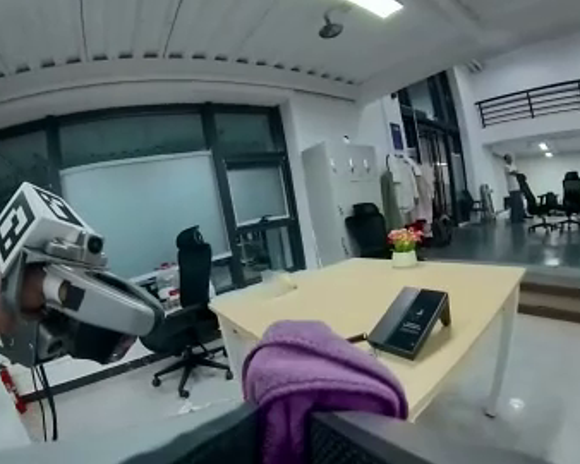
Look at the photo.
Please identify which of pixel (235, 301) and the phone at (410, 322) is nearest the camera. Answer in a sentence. Checking pixel (235, 301) against the phone at (410, 322), the one with less depth is the phone at (410, 322).
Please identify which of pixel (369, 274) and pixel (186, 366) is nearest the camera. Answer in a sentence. Of pixel (369, 274) and pixel (186, 366), the lower depth value goes to pixel (369, 274).
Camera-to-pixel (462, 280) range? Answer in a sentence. Relative to the camera, pixel (462, 280) sits at a depth of 0.86 metres.
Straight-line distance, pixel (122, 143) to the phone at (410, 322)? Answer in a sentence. Pixel (122, 143) and the phone at (410, 322) sit about 2.92 metres from each other.
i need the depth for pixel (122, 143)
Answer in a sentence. The distance between the camera and pixel (122, 143) comes out to 2.37 metres.
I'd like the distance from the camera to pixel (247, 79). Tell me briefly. Pixel (247, 79) sits 2.67 metres from the camera.
